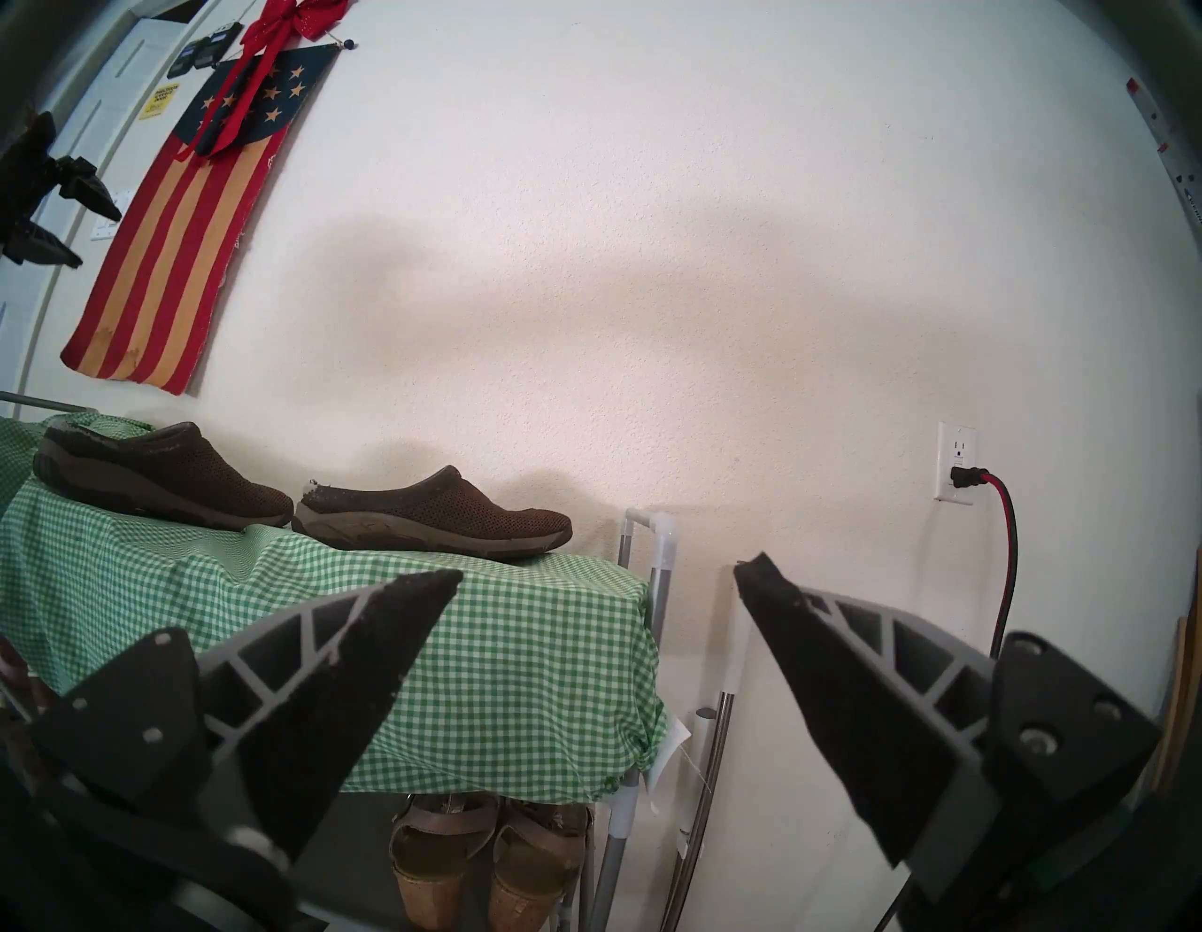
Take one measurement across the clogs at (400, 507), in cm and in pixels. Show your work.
Actual span ≈ 25.2 cm
Endpoints: (300, 500), (570, 520)
Span in pixels = √((570 − 300)² + (520 − 500)²) = 271 px
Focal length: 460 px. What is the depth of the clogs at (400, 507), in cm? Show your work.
Distance from the camera = focal length × actual span / span in pixels = 460 × 25.2 / 271 = 42.8 cm
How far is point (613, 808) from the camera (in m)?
0.265
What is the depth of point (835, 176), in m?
0.661
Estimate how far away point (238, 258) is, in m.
0.644
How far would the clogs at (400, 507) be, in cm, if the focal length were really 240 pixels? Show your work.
Distance from the camera = focal length × actual span / span in pixels = 240 × 25.2 / 271 = 22.3 cm
